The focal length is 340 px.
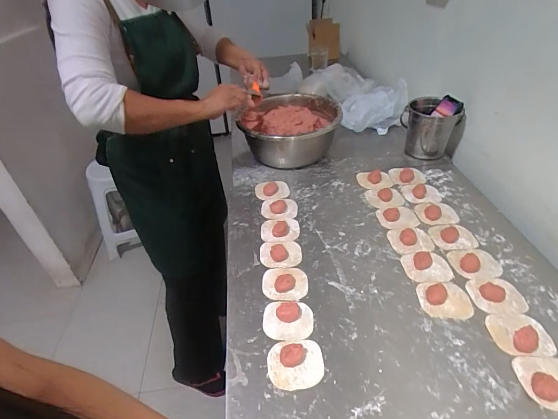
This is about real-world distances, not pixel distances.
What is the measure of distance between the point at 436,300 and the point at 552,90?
62.8 centimetres

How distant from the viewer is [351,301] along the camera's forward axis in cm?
59.8

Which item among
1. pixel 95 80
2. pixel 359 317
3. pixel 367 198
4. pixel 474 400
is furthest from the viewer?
pixel 367 198

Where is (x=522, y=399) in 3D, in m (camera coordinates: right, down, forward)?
(0.328, 0.255, 0.458)

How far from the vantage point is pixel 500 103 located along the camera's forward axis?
919 millimetres

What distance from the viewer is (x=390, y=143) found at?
1004mm

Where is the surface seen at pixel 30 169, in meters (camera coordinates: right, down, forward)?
(-1.151, -0.184, 1.578)

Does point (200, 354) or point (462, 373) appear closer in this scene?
point (462, 373)

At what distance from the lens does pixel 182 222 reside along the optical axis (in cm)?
96.5

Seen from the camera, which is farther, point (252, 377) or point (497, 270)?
point (497, 270)

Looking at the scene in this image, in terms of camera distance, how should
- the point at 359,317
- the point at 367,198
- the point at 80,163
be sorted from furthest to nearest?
the point at 80,163 → the point at 367,198 → the point at 359,317

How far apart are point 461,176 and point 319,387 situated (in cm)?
63.3

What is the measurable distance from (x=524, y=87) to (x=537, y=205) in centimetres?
35.9

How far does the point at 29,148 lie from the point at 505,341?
5.982 ft

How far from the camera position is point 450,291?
59.3cm

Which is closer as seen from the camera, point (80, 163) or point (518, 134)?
point (518, 134)

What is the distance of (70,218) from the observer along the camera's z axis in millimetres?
1661

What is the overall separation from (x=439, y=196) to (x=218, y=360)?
2.992ft

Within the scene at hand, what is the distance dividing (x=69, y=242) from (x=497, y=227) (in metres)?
1.740

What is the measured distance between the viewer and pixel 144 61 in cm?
79.9

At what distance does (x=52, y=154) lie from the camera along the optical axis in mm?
1524

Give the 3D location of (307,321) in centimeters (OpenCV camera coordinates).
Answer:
(4.8, 18.8, 57.0)

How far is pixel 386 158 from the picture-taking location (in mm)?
960
